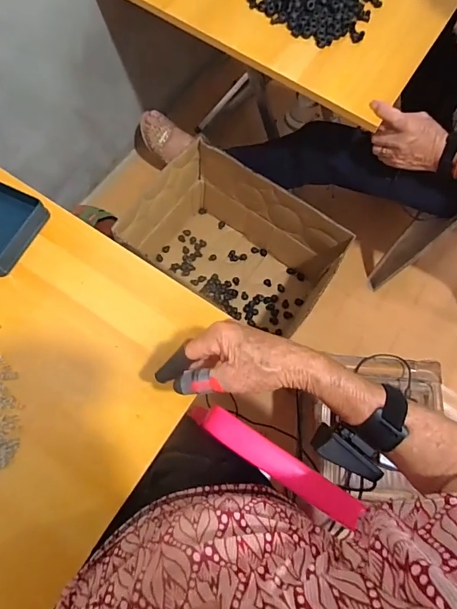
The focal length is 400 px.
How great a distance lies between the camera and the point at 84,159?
1.033 metres

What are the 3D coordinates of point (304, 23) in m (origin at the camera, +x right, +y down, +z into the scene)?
(0.136, -0.501, 0.708)

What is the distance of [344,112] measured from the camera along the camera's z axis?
668 mm

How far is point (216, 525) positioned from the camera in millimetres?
327

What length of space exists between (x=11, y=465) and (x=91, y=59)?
825mm

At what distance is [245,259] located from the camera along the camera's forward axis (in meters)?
1.090

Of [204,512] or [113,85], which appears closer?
[204,512]

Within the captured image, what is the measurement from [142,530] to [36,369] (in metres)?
0.214

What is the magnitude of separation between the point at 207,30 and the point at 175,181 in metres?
0.300

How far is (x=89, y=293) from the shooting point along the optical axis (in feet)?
1.648

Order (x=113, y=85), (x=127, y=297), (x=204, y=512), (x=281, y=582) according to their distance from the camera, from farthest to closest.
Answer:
(x=113, y=85), (x=127, y=297), (x=204, y=512), (x=281, y=582)

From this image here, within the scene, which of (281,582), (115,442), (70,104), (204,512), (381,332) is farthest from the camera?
(381,332)

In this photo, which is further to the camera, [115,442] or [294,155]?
[294,155]

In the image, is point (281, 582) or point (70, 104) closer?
point (281, 582)

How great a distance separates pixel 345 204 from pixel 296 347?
0.915m

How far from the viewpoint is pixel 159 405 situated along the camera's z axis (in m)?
0.462

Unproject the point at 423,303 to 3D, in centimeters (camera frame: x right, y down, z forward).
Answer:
(53.5, -0.4, 108.8)

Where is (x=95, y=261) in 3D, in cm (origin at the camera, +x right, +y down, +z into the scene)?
(-17.3, -5.5, 51.7)

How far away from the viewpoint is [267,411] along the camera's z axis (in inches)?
37.68

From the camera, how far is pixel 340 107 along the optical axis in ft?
2.186

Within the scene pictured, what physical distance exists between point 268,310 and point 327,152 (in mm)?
405

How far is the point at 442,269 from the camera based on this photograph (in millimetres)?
1163

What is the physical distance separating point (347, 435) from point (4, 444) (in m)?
0.362
